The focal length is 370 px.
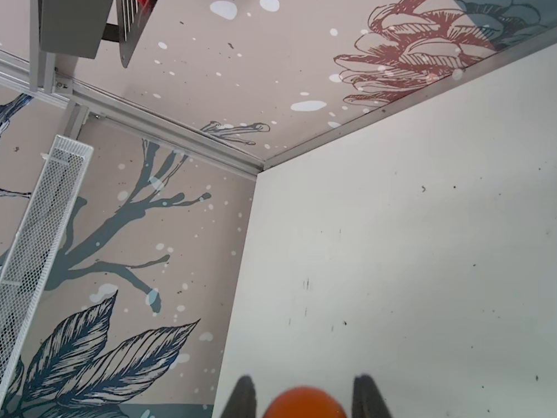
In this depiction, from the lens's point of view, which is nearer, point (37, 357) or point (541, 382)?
point (541, 382)

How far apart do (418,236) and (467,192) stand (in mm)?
70

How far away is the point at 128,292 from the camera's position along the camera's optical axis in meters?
0.716

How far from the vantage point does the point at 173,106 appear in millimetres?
703

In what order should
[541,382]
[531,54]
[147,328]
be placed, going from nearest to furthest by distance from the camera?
[541,382], [531,54], [147,328]

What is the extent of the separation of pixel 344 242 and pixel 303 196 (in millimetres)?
143

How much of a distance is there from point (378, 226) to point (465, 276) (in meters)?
0.132

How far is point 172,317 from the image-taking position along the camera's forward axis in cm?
75.0

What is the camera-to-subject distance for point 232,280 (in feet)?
2.688

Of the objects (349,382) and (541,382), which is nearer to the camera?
(541,382)

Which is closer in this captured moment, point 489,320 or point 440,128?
point 489,320

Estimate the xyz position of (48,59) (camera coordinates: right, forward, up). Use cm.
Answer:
(-32.7, 54.8, 20.3)

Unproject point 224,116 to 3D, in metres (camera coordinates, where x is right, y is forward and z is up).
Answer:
(-0.098, 0.701, 0.165)

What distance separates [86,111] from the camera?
67.9cm

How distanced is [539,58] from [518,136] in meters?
0.075

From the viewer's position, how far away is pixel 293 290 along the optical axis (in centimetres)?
58.4

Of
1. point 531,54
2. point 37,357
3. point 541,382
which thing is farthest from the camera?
point 37,357

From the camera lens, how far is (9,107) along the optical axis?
2.124 feet

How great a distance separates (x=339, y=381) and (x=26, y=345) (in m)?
0.500

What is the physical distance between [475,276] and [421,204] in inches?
3.95

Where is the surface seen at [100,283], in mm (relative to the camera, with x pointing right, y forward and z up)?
(-310, 694, -120)

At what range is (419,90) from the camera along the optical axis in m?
0.478

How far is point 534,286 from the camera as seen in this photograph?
0.972 ft
